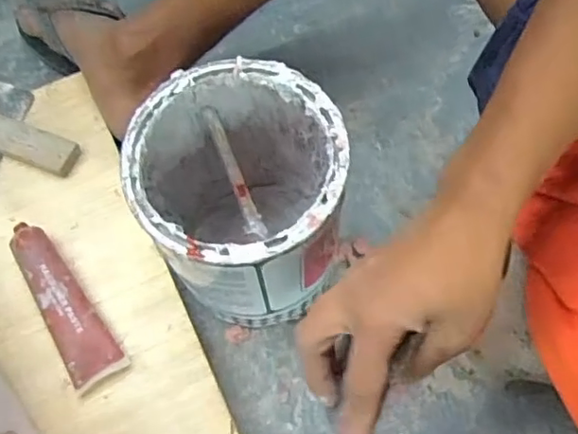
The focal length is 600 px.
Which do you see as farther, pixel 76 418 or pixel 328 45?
pixel 328 45

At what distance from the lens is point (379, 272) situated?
346 mm

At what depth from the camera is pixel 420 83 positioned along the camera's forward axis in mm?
708

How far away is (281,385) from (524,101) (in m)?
0.354

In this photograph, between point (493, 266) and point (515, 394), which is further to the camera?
point (515, 394)

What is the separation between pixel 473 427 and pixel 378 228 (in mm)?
210

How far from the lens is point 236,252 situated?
40.8 centimetres

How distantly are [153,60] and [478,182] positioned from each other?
37.7 cm

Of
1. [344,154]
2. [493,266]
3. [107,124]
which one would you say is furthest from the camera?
[107,124]

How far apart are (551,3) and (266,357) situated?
0.390 m

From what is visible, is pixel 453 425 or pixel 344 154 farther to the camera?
pixel 453 425

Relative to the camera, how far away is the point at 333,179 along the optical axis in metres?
0.426

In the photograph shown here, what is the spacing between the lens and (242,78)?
46.5 centimetres

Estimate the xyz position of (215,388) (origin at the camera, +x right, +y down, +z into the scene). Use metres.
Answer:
(-0.067, 0.155, 0.538)

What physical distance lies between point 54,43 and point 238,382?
17.19 inches

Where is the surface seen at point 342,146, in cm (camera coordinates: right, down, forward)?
(3.9, -5.1, 43.2)

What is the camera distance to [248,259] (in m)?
0.408

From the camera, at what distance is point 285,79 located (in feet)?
1.508

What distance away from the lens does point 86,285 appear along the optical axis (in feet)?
1.889

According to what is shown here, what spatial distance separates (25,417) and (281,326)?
246 millimetres

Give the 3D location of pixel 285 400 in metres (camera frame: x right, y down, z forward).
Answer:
(-0.004, 0.173, 0.566)

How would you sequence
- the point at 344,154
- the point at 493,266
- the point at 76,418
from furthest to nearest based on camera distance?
the point at 76,418 > the point at 344,154 > the point at 493,266

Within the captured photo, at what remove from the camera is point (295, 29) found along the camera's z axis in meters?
0.743
